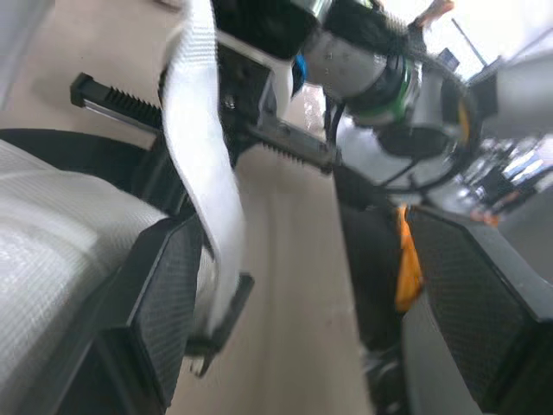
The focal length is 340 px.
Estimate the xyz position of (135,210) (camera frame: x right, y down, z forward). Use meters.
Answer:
(-0.036, 0.001, 0.085)

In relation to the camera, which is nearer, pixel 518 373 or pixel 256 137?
pixel 518 373

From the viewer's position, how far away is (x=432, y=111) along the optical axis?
0.28 meters

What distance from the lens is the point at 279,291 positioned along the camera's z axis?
21.0 centimetres

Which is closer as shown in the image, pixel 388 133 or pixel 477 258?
pixel 477 258

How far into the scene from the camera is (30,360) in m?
0.06

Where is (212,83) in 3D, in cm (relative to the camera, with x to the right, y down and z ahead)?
(-1.6, -3.0, 8.4)

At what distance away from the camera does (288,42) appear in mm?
136

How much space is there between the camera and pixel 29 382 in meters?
0.06

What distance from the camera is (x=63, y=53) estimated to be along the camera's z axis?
205 mm

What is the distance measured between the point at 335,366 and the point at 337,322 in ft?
0.10

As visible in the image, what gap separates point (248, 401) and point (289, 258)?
96 millimetres

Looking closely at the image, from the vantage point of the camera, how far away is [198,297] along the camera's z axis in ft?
0.31

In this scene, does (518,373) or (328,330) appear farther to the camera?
(328,330)

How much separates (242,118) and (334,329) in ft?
0.50

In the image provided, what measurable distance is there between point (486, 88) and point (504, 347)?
0.27 meters

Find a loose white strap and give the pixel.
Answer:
(204,163)

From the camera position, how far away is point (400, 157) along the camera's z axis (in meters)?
0.32
